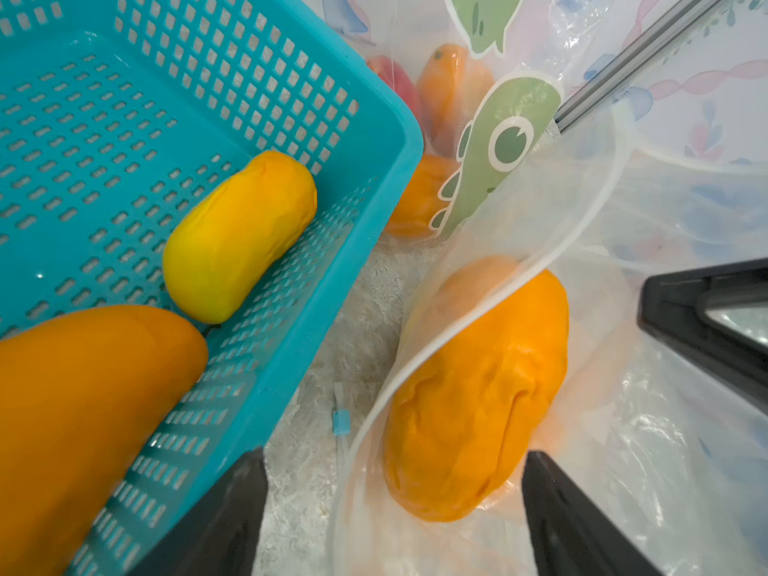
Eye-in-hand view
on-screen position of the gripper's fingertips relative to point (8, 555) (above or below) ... above
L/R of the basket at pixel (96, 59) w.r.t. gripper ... left
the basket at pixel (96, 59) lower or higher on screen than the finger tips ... higher
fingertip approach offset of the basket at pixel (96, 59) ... 225 mm
